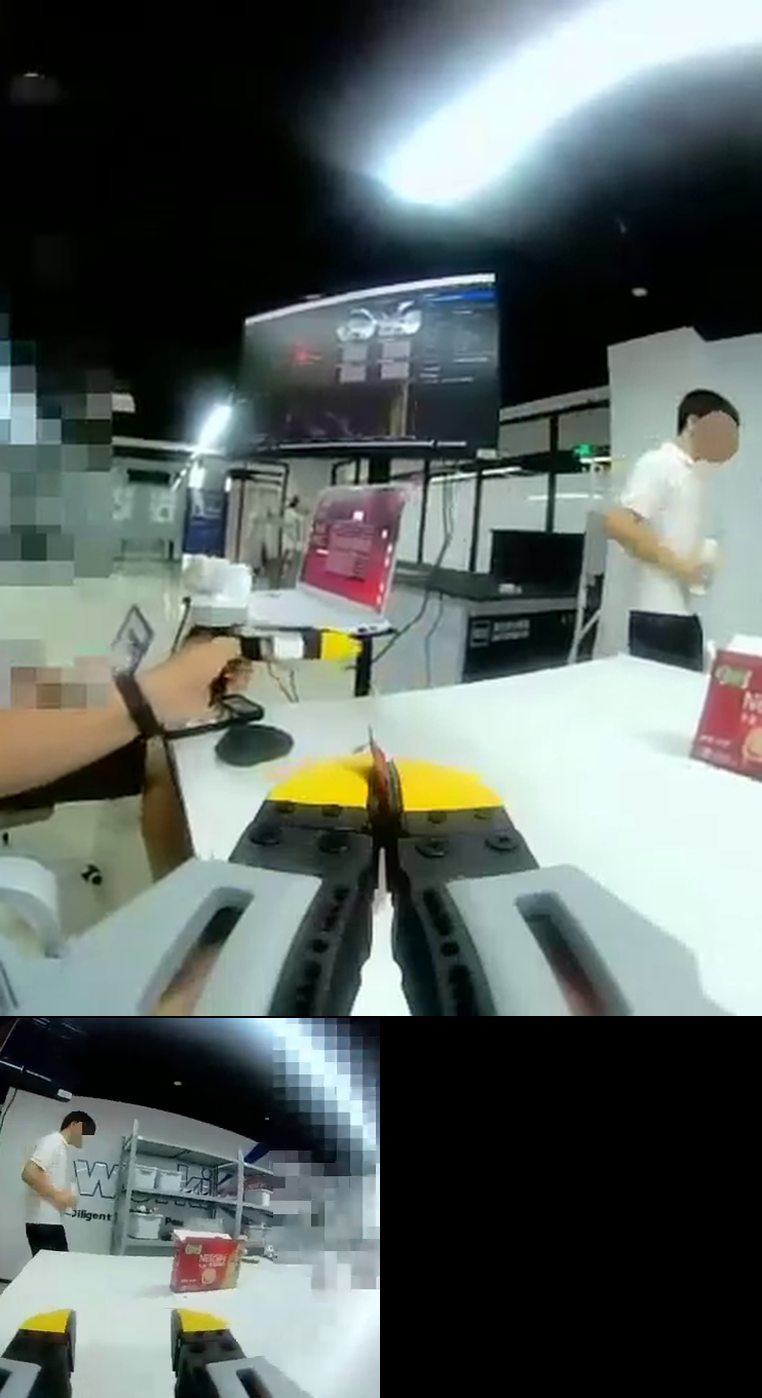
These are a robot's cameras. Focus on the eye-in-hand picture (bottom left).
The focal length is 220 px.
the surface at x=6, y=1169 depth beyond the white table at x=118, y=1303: 1.33 m
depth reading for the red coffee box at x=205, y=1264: 0.65 m
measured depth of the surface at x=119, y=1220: 2.57 m
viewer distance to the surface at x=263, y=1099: 2.77 m
